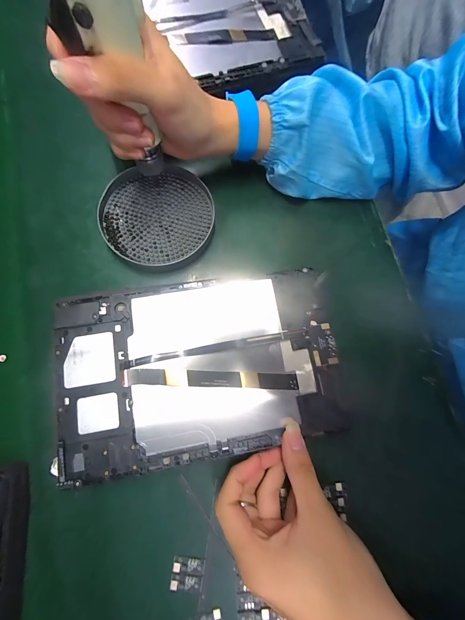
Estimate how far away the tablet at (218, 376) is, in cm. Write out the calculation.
Opposite edges: (55, 394), (338, 351)
Real span ~ 25.2 cm
Span in the image = sqrt((338 - 55)**2 + (394 - 351)**2) = 286 px
Focal length ~ 260 px
Distance from the camera = focal length * real span / span in the image = 260 * 25.2 / 286 = 22.9 cm
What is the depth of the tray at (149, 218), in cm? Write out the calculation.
Opposite edges: (96, 218), (215, 218)
Real span ~ 12.5 cm
Span in the image = 215 - 96 = 119 px
Distance from the camera = focal length * real span / span in the image = 260 * 12.5 / 119 = 27.3 cm
